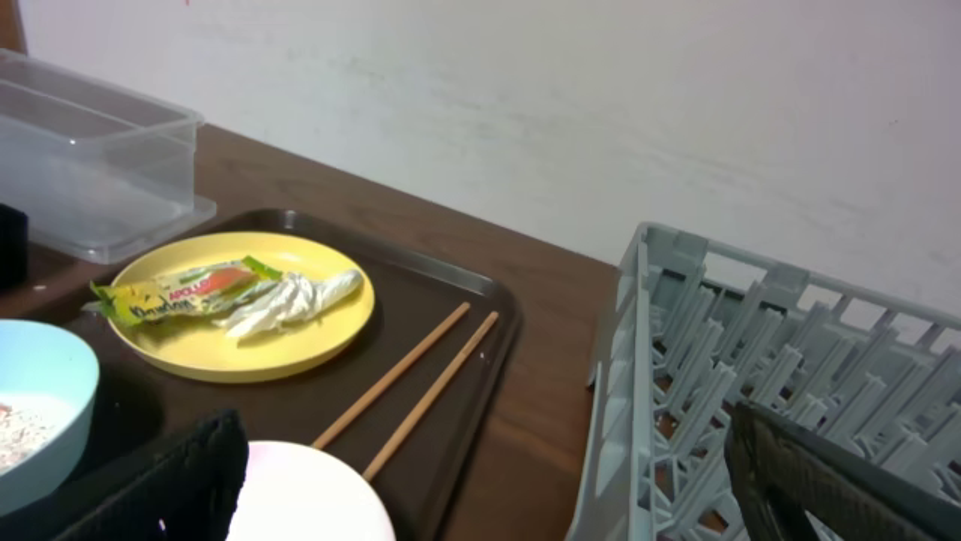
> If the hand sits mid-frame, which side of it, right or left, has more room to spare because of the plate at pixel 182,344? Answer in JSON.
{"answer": "right"}
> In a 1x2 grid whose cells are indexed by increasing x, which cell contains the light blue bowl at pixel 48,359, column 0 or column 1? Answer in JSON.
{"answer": "column 0"}
